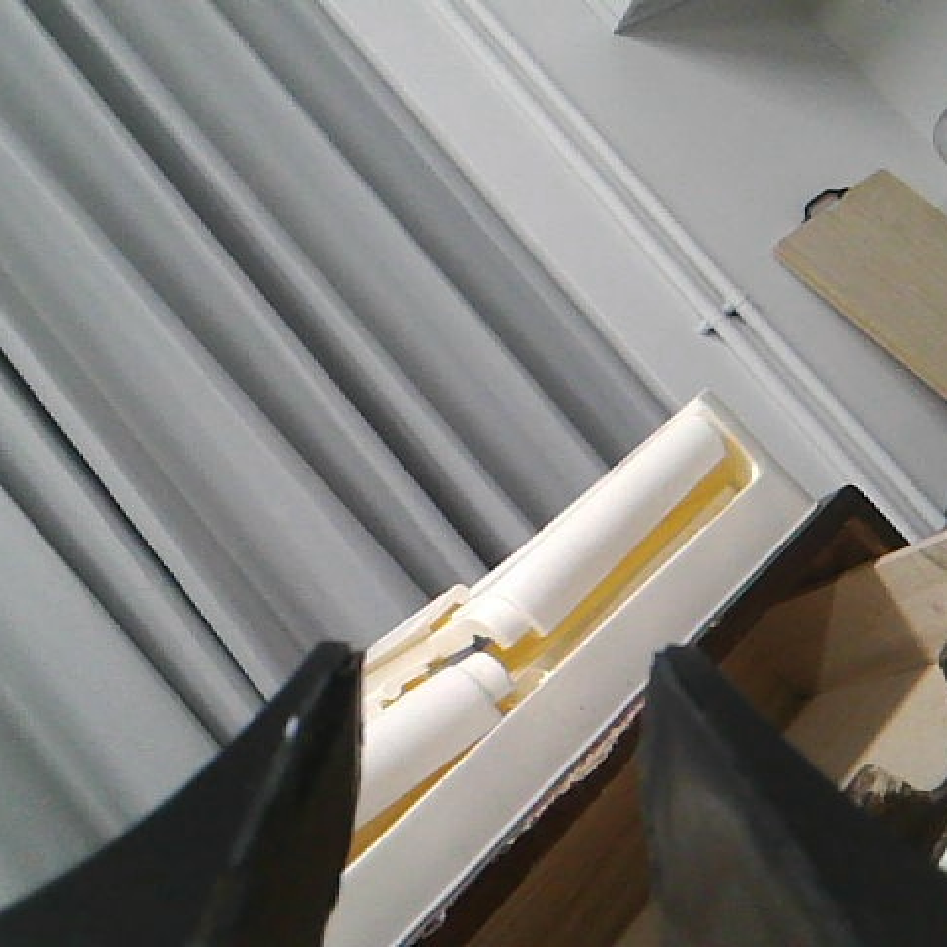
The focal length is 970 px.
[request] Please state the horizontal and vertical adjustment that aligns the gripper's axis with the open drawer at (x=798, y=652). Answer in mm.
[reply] right by 152 millimetres, down by 199 millimetres
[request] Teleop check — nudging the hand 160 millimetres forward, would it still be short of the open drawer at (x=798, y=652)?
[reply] yes
